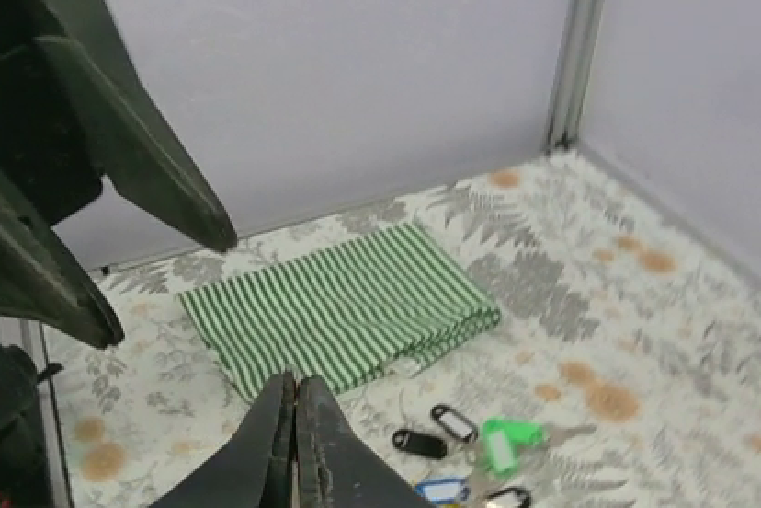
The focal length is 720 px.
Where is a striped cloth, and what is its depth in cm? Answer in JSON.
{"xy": [344, 300], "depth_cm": 74.1}
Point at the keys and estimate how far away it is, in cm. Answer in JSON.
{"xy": [497, 451], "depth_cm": 58.9}
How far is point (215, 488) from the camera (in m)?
0.087
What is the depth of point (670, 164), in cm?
84.6
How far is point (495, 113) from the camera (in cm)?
95.4
